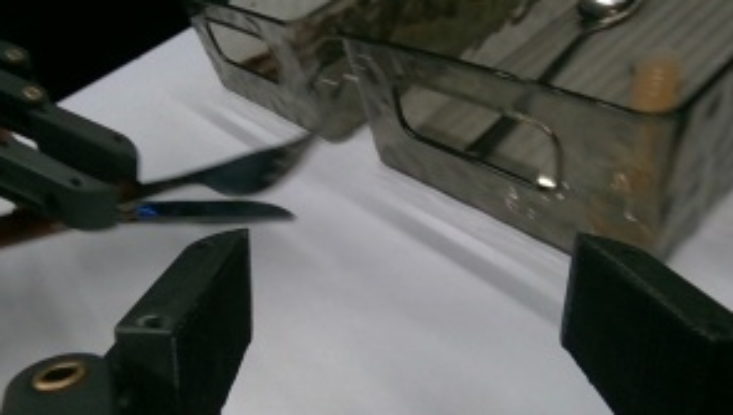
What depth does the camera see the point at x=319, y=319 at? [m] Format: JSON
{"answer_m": 0.229}

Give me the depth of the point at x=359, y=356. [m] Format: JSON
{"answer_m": 0.210}

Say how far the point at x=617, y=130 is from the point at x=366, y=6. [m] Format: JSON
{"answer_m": 0.166}

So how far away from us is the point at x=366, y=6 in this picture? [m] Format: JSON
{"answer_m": 0.285}

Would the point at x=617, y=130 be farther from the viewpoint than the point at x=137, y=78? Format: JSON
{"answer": false}

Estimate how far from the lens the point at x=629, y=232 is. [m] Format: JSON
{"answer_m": 0.187}

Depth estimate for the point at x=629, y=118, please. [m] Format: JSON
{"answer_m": 0.157}

